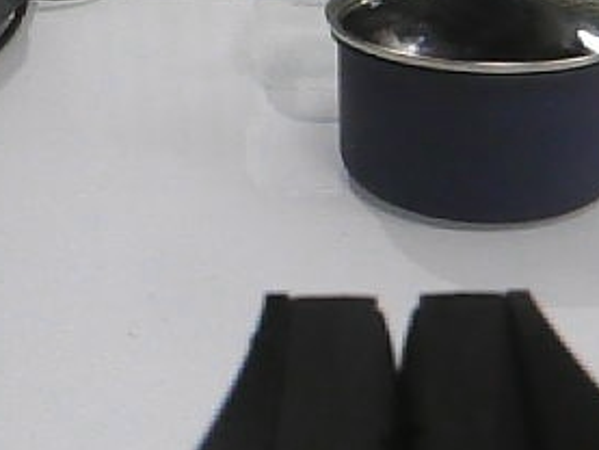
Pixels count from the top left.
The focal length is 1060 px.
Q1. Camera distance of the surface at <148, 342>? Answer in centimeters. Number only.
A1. 46.6

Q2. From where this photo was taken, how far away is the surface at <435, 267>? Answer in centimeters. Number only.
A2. 51.3

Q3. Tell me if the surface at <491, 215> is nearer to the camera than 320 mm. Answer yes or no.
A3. no

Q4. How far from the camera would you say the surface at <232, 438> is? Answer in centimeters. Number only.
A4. 9.1

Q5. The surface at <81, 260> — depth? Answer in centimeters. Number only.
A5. 52.7

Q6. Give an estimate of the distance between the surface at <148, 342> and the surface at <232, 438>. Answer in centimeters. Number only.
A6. 38.0

